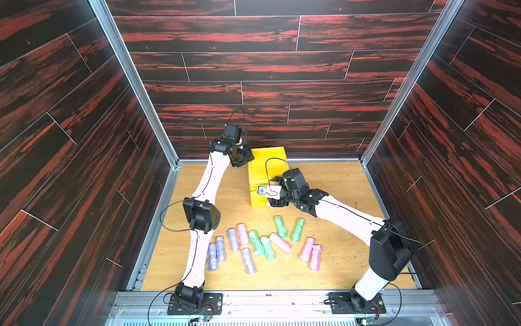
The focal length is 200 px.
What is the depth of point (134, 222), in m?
0.89
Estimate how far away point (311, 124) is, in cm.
105.1
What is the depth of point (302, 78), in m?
0.86
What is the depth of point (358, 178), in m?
1.15
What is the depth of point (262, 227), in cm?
95.7
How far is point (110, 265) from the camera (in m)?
0.74
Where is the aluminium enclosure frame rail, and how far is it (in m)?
(417, 306), 0.745 m
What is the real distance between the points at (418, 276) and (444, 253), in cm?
20.3
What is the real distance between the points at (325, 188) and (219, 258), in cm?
66.4
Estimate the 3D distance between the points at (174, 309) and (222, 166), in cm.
56.5
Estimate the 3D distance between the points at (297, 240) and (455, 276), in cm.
55.1
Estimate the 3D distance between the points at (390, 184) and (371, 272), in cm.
65.2
